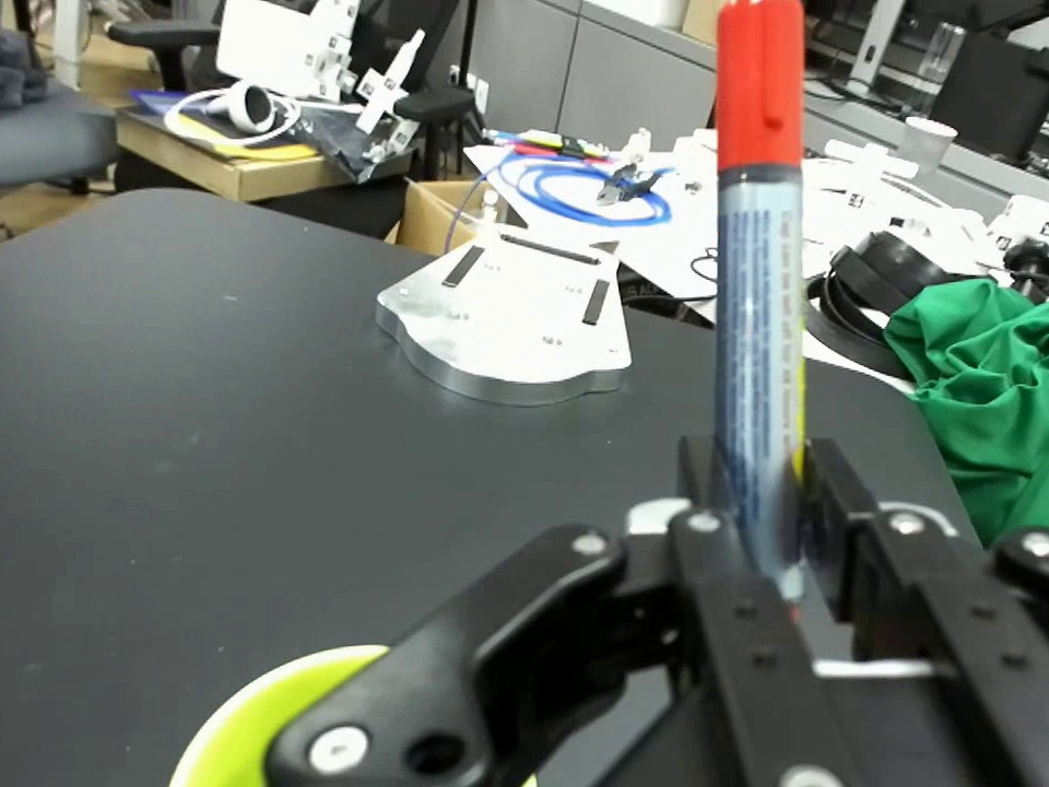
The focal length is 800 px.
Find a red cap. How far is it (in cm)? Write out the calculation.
Pixel: (753, 143)
Edges: (717, 85), (802, 85)
Apparent size = 802 - 717 = 85 px
Actual size ~ 1.6 cm
Depth = focal length * actual size / apparent size = 800 * 1.6 / 85 = 15.1 cm
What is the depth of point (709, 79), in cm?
238.9
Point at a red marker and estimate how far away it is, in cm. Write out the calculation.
Pixel: (768, 348)
Edges: (718, 299), (802, 299)
Apparent size = 802 - 718 = 84 px
Actual size ~ 1.6 cm
Depth = focal length * actual size / apparent size = 800 * 1.6 / 84 = 15.2 cm
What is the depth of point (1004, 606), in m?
0.10
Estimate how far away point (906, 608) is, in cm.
10.8
